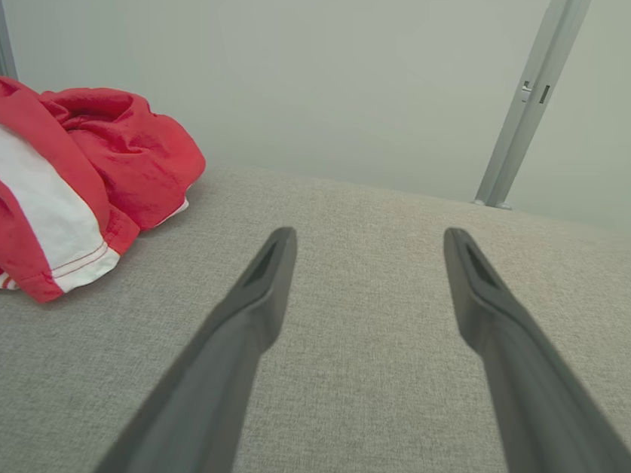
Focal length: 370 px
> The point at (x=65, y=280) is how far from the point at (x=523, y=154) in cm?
78.1 centimetres
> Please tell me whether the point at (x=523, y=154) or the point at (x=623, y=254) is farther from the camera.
the point at (x=523, y=154)
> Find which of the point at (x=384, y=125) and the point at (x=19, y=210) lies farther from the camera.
the point at (x=384, y=125)
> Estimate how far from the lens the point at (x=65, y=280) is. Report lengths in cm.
25.7 centimetres
